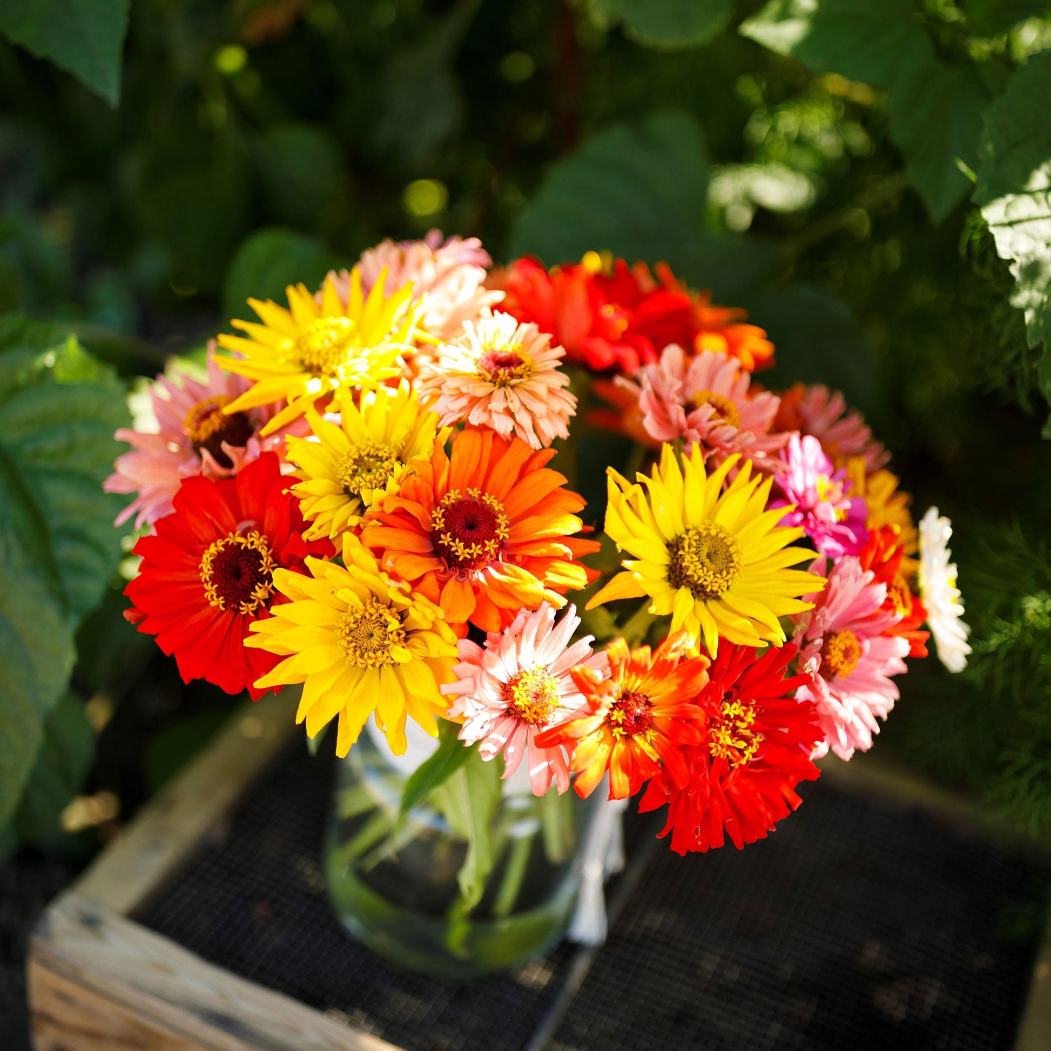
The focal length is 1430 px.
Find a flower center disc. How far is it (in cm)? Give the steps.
Pixel: (469, 529)
Opposite edges: (457, 567), (479, 490)
Size in the image = sqrt((479 - 457)^2 + (567 - 490)^2) = 80 px
True size: about 2.5 cm
Distance from the camera = focal length * true size / size in the image = 1430 * 2.5 / 80 = 44.7 cm
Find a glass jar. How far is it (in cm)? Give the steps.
Pixel: (440, 864)
Opposite edges: (329, 824), (575, 904)
Size in the image = sqrt((575 - 329)^2 + (904 - 824)^2) = 259 px
True size: about 10.9 cm
Distance from the camera = focal length * true size / size in the image = 1430 * 10.9 / 259 = 60.2 cm
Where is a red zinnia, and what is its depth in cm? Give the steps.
Pixel: (219, 572)
Opposite edges: (183, 679), (263, 454)
Size in the image = sqrt((263 - 183)^2 + (679 - 454)^2) = 239 px
True size: about 7.6 cm
Distance from the camera = focal length * true size / size in the image = 1430 * 7.6 / 239 = 45.5 cm
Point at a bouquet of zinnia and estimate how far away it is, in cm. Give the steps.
Pixel: (485, 546)
Opposite edges: (119, 433), (964, 641)
Size in the image = sqrt((964 - 119)^2 + (641 - 433)^2) = 870 px
True size: about 28.0 cm
Distance from the camera = focal length * true size / size in the image = 1430 * 28.0 / 870 = 46.0 cm
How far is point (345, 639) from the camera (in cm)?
44.2
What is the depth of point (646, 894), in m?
0.663
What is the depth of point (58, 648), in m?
0.569
